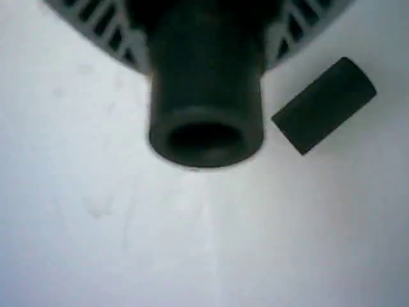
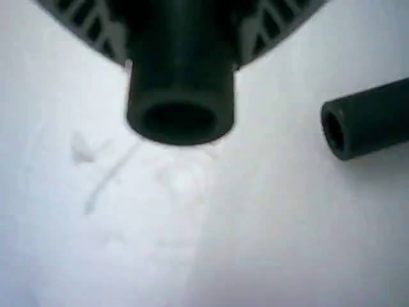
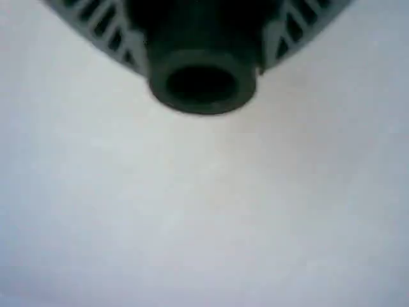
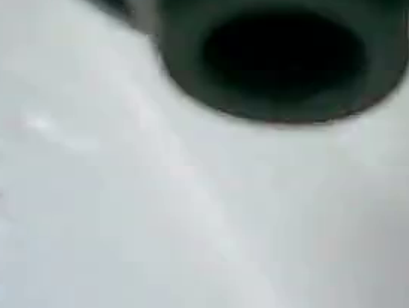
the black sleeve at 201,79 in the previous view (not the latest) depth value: 8.8cm
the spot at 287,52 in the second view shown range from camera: 18.2cm
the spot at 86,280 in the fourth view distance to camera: 18.7cm
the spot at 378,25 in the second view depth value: 17.3cm
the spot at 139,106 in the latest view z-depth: 16.3cm
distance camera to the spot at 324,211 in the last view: 17.0cm
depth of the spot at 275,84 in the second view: 19.1cm
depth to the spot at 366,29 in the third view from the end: 17.4cm
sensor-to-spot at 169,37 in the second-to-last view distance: 7.1cm
